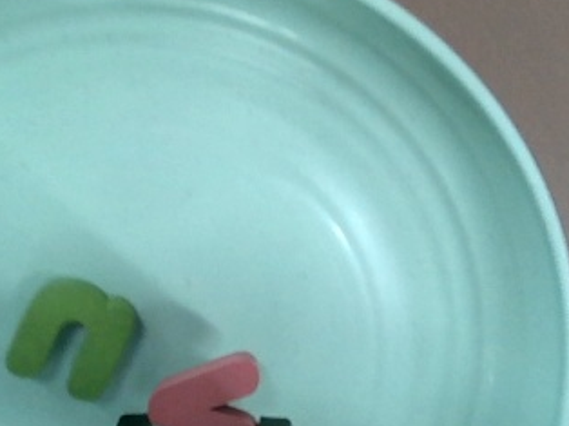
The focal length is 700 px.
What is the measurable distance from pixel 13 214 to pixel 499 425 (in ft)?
0.408

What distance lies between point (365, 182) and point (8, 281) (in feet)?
0.278

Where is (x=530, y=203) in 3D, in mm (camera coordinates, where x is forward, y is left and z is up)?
(152, -52, 2)

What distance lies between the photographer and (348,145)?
6.37 inches

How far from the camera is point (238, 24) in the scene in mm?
148

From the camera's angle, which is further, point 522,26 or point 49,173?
point 522,26

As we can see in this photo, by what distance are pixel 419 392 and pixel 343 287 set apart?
34 mm

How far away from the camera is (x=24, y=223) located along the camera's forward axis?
154mm

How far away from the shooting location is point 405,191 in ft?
0.541

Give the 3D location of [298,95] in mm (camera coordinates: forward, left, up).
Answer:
(157, -3, 26)

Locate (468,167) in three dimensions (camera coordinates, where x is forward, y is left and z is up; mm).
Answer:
(158, -41, 10)

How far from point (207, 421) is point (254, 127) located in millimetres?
65

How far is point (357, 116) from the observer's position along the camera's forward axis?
0.520ft

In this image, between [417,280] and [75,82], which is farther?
[417,280]

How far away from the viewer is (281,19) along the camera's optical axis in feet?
0.480

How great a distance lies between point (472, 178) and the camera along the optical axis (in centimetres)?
15.9

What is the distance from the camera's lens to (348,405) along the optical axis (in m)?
0.176

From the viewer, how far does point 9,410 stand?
0.161 m

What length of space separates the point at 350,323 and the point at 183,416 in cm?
4.7

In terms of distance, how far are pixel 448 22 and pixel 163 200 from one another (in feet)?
0.263

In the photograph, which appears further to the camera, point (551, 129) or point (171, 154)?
point (551, 129)
